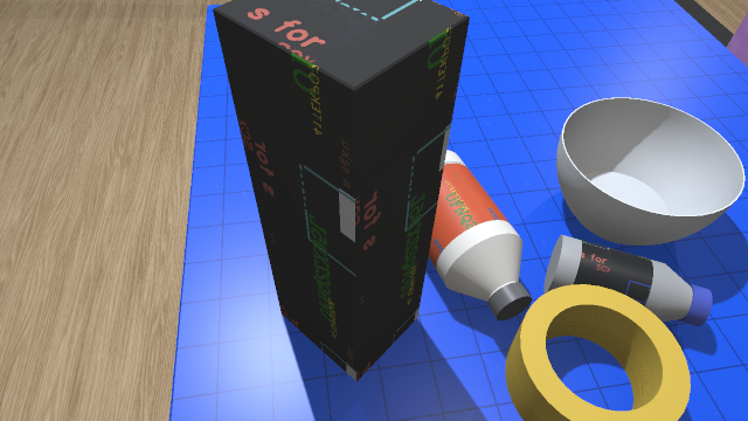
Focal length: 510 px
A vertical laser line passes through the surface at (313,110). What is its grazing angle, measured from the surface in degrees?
0°

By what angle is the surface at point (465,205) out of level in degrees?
5°

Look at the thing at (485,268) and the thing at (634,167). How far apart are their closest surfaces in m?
0.066 metres

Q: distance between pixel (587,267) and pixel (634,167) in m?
0.180 metres

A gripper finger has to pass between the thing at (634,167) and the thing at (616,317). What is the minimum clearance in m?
0.064 metres

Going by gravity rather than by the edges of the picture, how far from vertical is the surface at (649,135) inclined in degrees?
17°

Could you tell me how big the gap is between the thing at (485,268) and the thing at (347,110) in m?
0.025 metres

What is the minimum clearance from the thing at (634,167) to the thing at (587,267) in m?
0.018 metres

